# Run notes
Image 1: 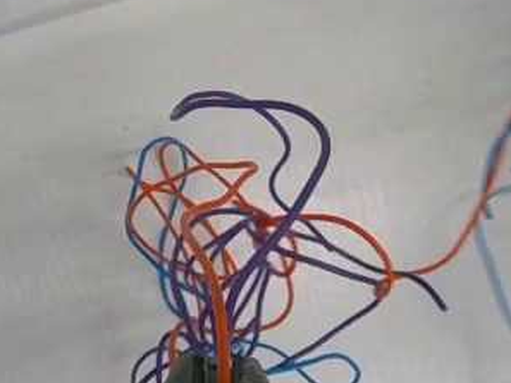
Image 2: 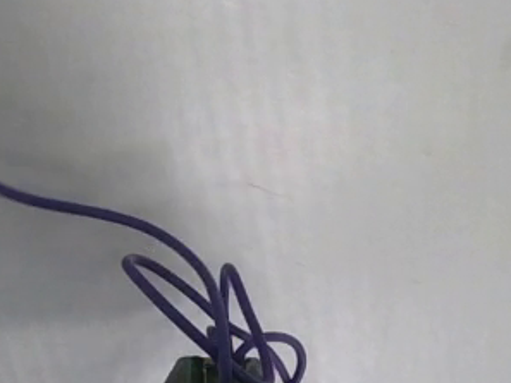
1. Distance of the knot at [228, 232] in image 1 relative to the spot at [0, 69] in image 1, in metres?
It's about 0.115 m.
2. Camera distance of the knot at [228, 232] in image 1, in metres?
Roughly 0.322 m.
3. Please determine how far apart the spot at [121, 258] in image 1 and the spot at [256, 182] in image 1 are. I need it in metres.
Roughly 0.068 m in a straight line.
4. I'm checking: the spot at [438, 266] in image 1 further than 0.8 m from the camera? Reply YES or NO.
NO
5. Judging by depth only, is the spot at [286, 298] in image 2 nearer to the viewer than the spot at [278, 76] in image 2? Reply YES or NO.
NO
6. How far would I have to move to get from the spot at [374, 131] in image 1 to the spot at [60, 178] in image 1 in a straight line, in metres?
0.139 m or so.
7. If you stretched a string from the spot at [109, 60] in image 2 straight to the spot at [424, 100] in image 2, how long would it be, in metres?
approx 0.064 m
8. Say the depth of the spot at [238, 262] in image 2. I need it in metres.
It's roughly 0.160 m from the lens.
